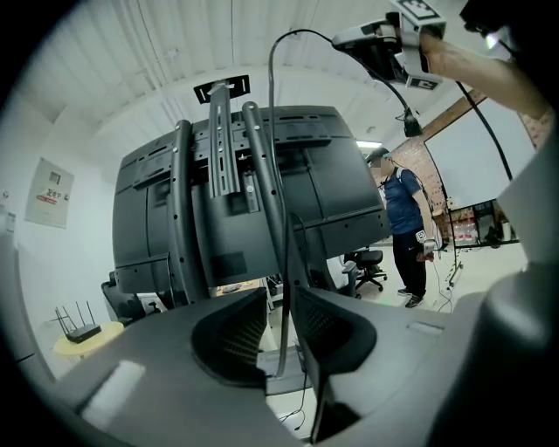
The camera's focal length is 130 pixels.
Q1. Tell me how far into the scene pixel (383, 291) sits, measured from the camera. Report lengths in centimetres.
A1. ~143.2 cm.

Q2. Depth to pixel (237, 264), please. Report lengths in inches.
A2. ~12.6 in.

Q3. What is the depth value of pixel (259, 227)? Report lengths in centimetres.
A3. ~34.2 cm.

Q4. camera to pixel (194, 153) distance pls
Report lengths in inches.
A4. ~12.4 in.

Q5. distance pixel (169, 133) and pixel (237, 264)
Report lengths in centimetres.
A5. ~68.0 cm.

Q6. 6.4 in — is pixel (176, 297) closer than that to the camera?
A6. No.

